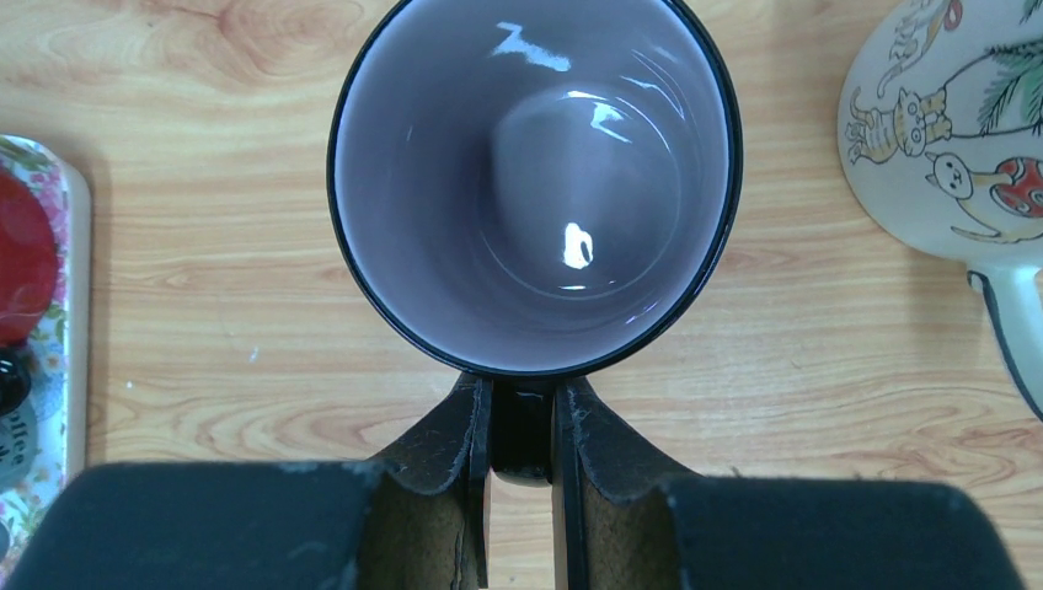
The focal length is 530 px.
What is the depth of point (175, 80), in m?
0.22
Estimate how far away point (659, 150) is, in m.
0.14
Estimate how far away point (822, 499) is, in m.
0.03
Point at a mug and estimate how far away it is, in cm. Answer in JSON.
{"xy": [534, 171], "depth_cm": 14.9}
